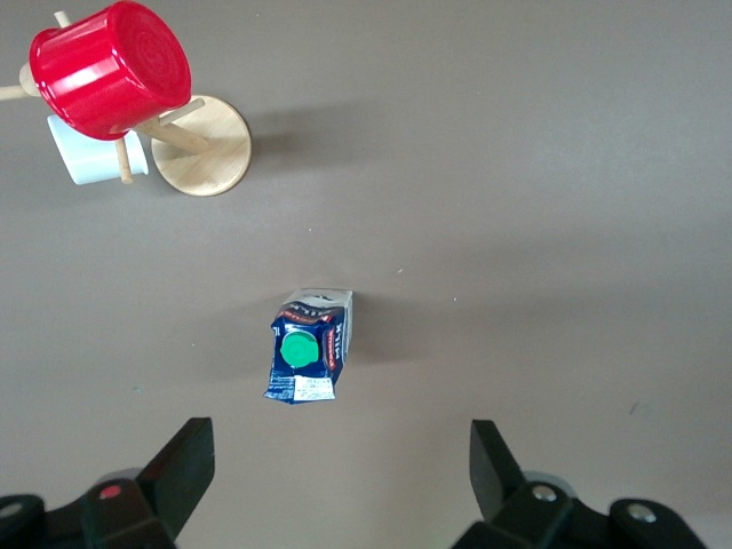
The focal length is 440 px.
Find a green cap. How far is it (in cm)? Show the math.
Pixel: (299, 349)
Opposite edges: (291, 331), (307, 364)
Size in pixels = √((307 − 291)² + (364 − 331)²) = 37 px
True size ≈ 3.3 cm
Distance from the camera = focal length × true size / size in pixels = 440 × 3.3 / 37 = 39.2 cm
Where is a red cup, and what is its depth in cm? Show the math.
Pixel: (112, 69)
Opposite edges: (47, 101), (175, 37)
Size in pixels = √((175 − 47)² + (101 − 37)²) = 143 px
True size ≈ 9.3 cm
Distance from the camera = focal length × true size / size in pixels = 440 × 9.3 / 143 = 28.6 cm
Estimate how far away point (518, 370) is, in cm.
61.5
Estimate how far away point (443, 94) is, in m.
0.562
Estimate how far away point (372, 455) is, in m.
0.636
